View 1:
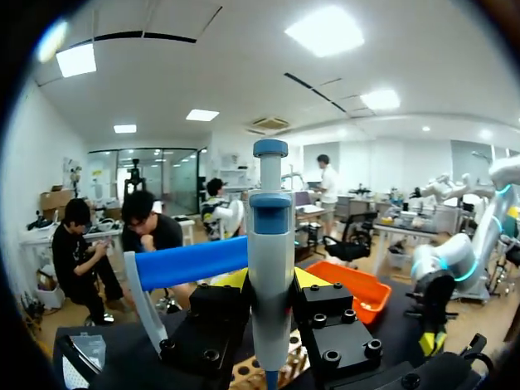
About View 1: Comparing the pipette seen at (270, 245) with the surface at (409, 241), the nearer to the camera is the pipette seen at (270, 245).
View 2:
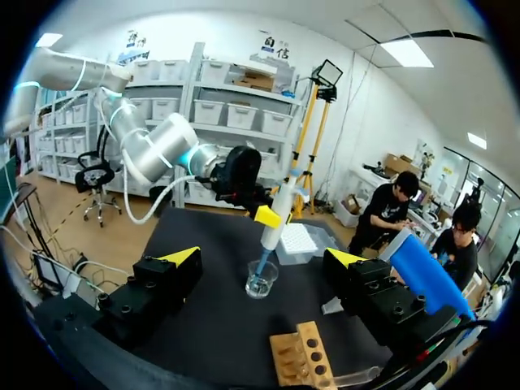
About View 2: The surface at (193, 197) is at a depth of 1.81 m.
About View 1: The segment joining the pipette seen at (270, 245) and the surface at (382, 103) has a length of 3.40 m.
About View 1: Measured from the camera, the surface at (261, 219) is 0.08 m away.
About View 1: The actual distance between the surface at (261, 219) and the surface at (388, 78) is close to 2.79 m.
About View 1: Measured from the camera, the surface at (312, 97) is 2.65 m away.
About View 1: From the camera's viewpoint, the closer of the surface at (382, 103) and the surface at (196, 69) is the surface at (196, 69).
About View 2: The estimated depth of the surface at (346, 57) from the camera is 1.77 m.
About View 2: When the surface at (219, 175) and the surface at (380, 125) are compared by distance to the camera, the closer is the surface at (219, 175).
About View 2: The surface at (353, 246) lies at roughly 1.30 m from the camera.
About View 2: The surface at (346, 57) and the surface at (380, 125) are 1.30 m apart.
